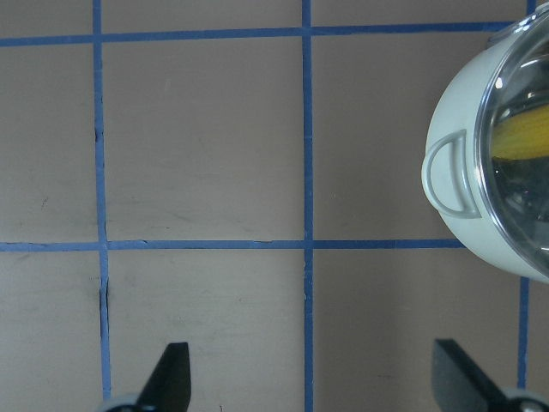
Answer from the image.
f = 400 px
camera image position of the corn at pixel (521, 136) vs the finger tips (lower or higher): Higher
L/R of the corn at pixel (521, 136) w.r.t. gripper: Right
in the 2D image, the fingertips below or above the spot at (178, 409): Above
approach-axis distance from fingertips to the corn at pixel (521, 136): 8 in
